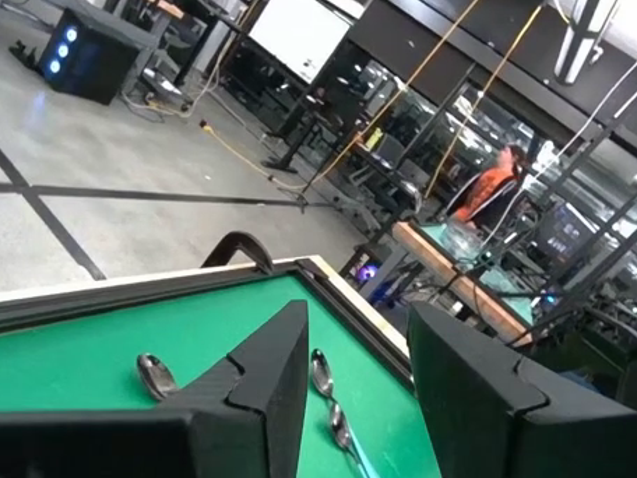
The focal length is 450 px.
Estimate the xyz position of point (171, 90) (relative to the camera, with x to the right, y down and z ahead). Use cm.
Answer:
(-125.8, -126.8, 385.2)

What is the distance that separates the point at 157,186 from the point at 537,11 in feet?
13.042

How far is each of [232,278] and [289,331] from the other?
1.964 feet

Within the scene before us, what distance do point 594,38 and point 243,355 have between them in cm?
361.5

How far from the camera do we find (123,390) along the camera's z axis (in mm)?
403

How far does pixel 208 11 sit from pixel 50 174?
1.975 m

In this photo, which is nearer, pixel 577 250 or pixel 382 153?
pixel 577 250

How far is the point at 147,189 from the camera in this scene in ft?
8.405

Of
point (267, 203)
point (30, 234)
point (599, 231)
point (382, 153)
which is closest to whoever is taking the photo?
point (30, 234)

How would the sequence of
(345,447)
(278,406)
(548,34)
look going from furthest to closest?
(548,34) > (345,447) > (278,406)

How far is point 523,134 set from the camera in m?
4.479

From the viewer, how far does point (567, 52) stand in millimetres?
3244

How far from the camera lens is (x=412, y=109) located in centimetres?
461.3

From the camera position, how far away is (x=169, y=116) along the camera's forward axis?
382.2 cm

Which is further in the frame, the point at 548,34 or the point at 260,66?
the point at 260,66

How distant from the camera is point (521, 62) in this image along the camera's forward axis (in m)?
4.457

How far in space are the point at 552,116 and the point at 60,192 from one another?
429.0 centimetres

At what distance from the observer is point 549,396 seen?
62 millimetres

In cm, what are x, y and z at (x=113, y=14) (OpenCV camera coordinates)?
(-141.5, -154.9, 310.8)

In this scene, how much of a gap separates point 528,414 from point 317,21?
17.274 feet

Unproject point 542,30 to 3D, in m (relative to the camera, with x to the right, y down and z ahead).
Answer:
(2.174, -2.026, 4.373)

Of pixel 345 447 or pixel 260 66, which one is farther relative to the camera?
pixel 260 66

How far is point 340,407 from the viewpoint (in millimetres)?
564
